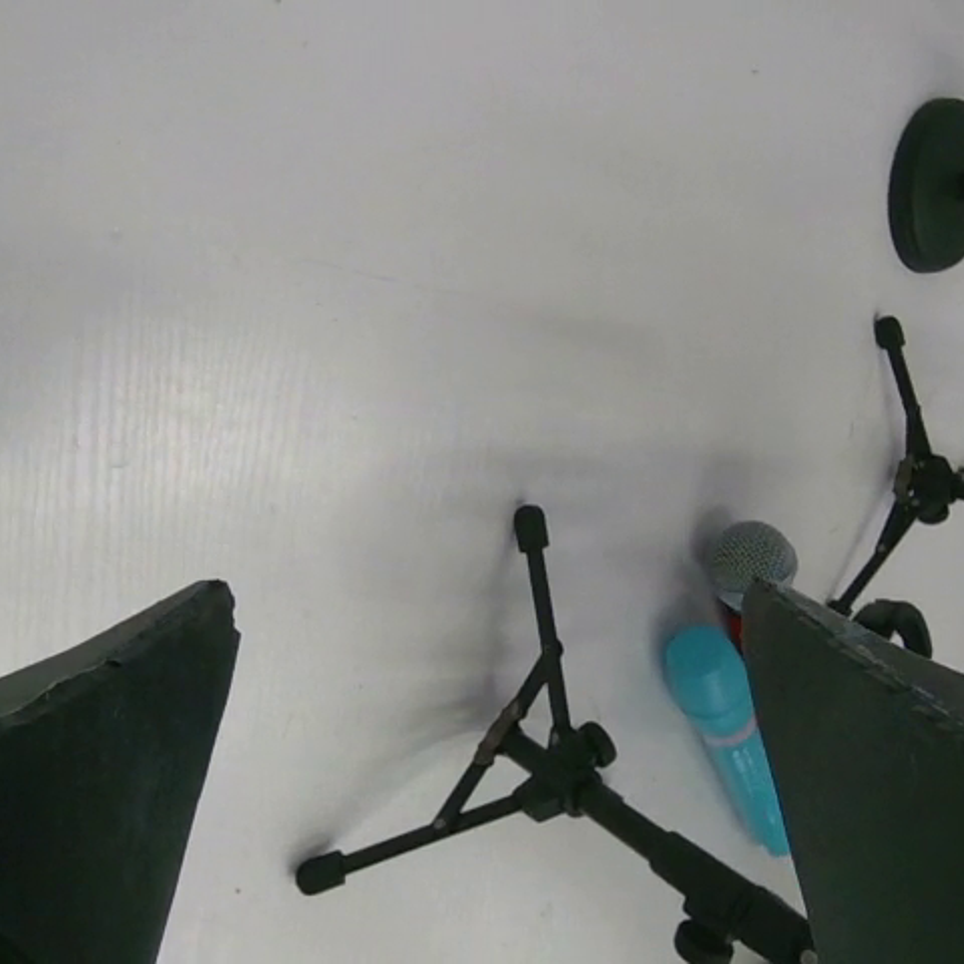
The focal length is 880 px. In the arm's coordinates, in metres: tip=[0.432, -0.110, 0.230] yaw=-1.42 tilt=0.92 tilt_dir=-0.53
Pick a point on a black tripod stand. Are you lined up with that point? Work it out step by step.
Black tripod stand: at (736, 912)
Where the gripper would land, going straight down: (134, 448)
Offset right in the picture ~ 0.145 m
Offset up in the picture ~ -0.161 m
Picture right, in the arm's axes = (cos(yaw), sin(yaw)) = (cos(-1.42), sin(-1.42)) = (0.150, -0.989)
Picture up, in the arm's axes = (-sin(yaw), cos(yaw)) = (0.989, 0.150)
Move = offset right * picture right + offset up * picture up = 0.145 * (0.150, -0.989) + (-0.161) * (0.989, 0.150) = (-0.137, -0.168) m
Target = tip + move = (0.432, -0.110) + (-0.137, -0.168) = (0.295, -0.278) m
Length of the move = sqrt((-0.137)**2 + (-0.168)**2) = 0.217 m
Lined up (within 0.02 m)? 0.217 >= 0.02, so no
